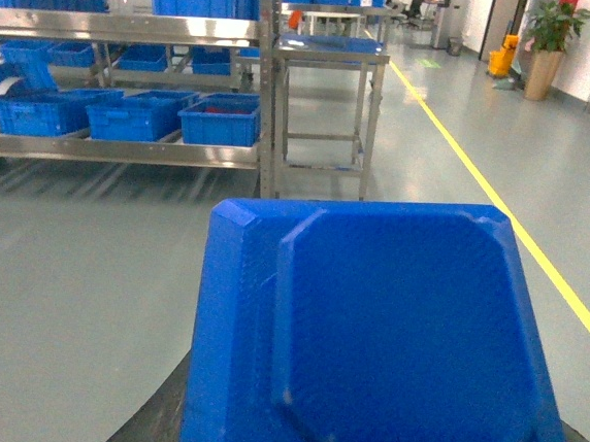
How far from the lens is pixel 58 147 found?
2.010 metres

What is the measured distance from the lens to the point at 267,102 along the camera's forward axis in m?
1.996

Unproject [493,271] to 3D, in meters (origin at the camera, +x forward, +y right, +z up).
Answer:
(0.062, 0.030, -0.008)

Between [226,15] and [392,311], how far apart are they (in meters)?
1.877

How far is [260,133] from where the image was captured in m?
2.084

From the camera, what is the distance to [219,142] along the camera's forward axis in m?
2.010

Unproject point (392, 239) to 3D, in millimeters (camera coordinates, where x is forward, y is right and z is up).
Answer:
(63, 15, -3)

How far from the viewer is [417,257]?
63 millimetres

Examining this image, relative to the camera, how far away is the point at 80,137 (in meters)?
2.067

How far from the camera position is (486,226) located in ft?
0.211

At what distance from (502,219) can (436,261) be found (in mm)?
18

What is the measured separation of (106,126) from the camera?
2.019m

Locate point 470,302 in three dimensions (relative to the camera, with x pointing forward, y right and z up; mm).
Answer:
(62, 26, -12)

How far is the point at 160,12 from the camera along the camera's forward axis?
1.707 meters
